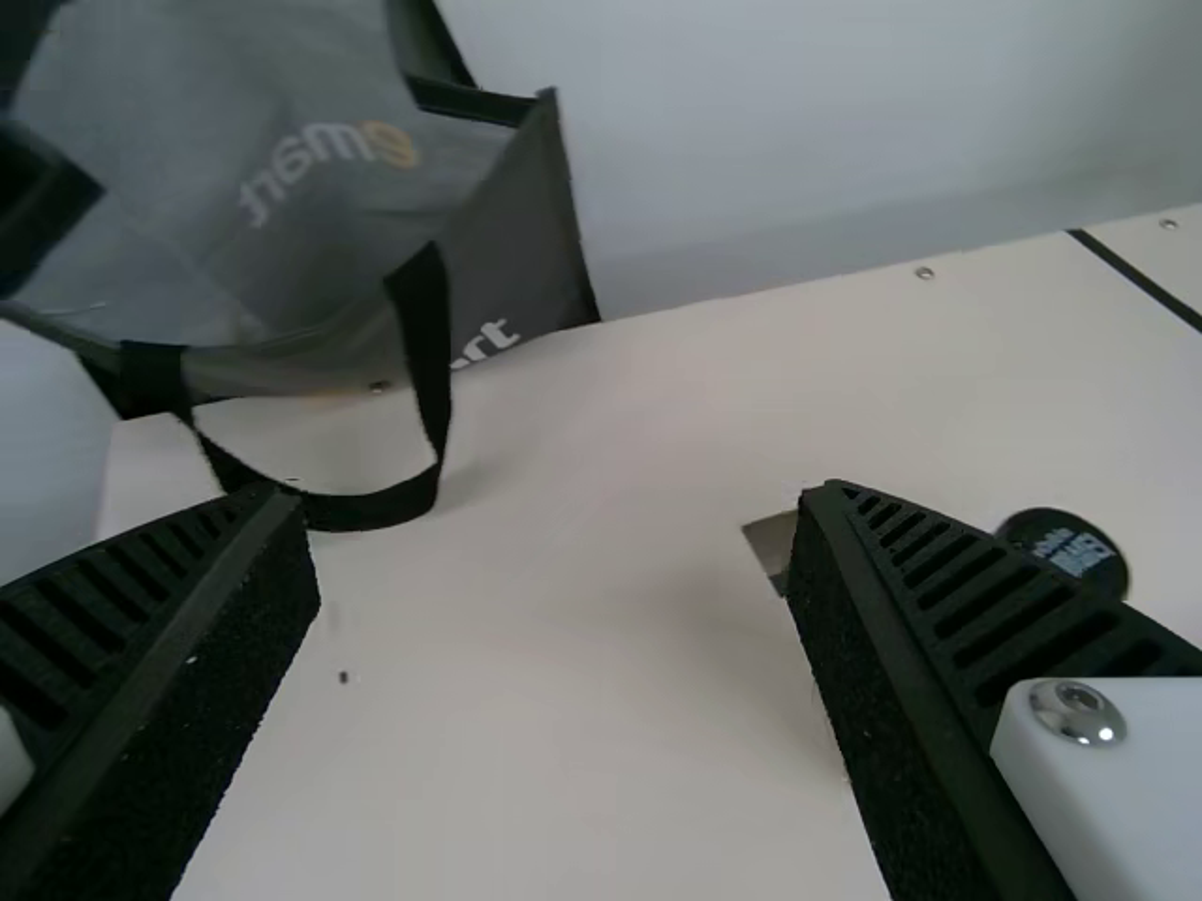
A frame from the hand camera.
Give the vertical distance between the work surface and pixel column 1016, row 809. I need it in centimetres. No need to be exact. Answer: It's 29 centimeters up.
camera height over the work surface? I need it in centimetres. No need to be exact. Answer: It's 36 centimeters up.
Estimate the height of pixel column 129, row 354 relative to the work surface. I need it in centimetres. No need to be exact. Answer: It's 16 centimeters up.
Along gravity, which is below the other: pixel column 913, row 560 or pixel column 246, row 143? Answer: It's pixel column 246, row 143.
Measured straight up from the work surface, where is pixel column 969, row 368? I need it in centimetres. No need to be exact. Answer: It's 0 centimeters up.
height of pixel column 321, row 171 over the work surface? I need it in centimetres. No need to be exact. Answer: Its height is 8 centimeters.
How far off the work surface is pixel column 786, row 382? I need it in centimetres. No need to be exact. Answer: Its height is 0 centimeters.
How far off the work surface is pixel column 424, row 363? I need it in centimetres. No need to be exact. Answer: It's 14 centimeters up.
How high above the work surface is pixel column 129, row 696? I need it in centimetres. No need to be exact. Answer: It's 29 centimeters up.
